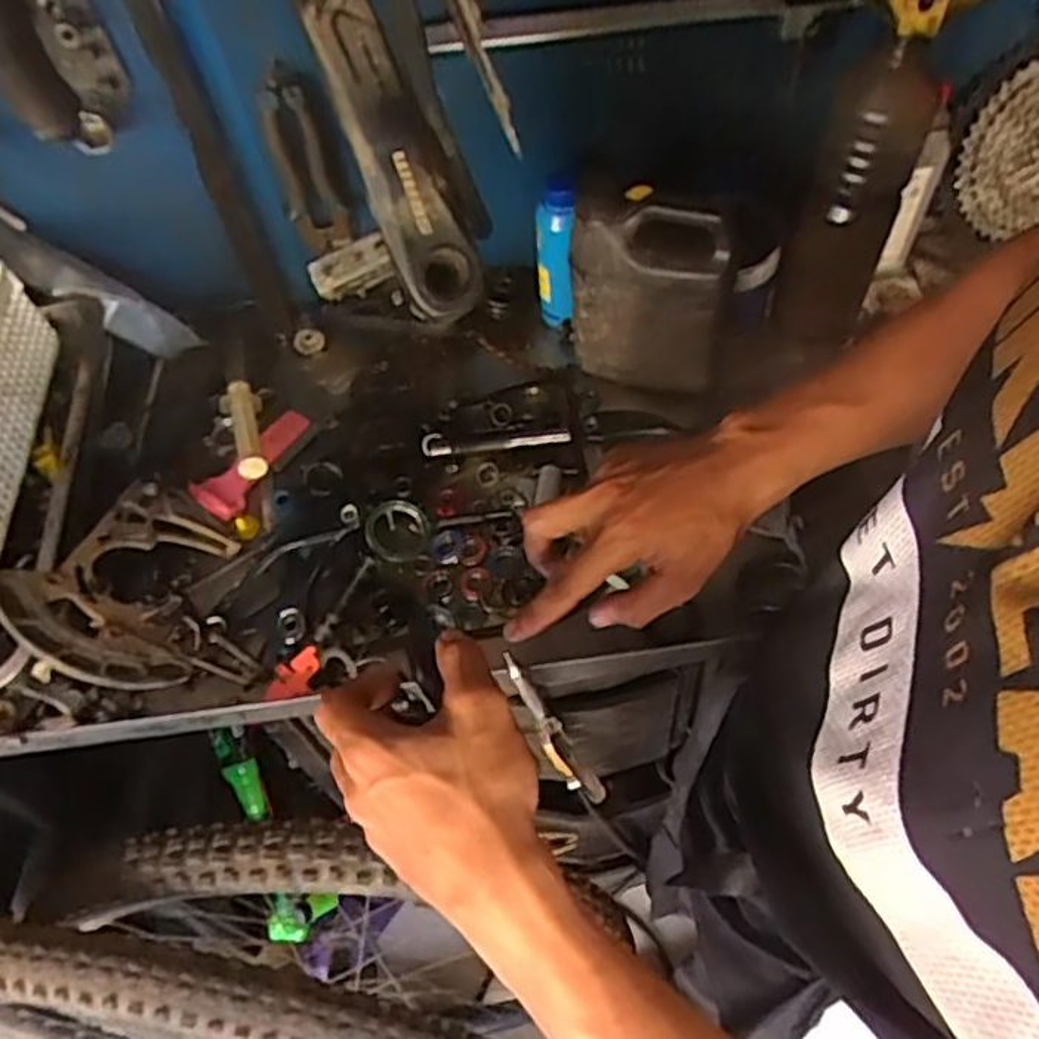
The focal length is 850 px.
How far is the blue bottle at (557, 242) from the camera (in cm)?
77.5
